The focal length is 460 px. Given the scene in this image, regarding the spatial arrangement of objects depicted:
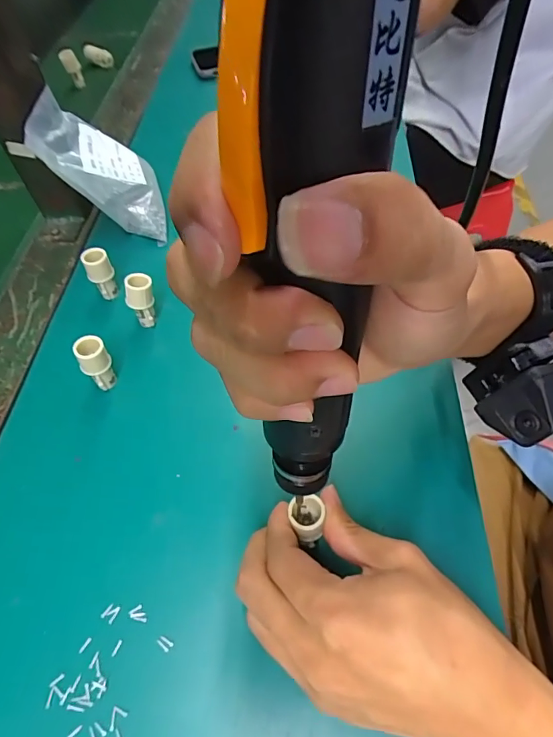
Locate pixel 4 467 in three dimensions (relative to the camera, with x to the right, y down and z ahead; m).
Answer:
(-0.174, 0.063, 0.294)

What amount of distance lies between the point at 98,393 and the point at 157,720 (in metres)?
0.196

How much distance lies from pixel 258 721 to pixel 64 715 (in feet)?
0.302

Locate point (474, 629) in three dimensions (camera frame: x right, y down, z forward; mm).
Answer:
(80, 105, 185)

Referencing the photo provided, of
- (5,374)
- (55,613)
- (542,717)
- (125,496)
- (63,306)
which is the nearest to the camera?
(542,717)

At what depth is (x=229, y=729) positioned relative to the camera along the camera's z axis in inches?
8.42

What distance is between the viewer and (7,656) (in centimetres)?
23.4

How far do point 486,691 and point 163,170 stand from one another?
1.809 ft

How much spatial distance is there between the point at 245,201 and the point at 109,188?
1.070 feet

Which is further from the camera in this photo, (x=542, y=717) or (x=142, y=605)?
(x=142, y=605)

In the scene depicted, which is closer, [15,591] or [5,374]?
[15,591]

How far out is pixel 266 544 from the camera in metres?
0.224

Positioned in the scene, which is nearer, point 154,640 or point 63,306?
point 154,640

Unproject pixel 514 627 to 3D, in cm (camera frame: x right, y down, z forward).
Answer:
(19.9, 21.7, 38.5)

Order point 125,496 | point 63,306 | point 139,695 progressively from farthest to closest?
point 63,306 → point 125,496 → point 139,695

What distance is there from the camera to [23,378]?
13.09 inches

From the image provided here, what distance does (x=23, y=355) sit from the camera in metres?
0.343

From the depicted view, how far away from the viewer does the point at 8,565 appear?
0.259 metres

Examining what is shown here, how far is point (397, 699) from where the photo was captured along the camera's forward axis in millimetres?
178

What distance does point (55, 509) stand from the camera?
10.94 inches

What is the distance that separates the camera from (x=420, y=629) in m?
0.181

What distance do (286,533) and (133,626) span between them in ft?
0.319

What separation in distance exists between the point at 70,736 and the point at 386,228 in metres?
0.261
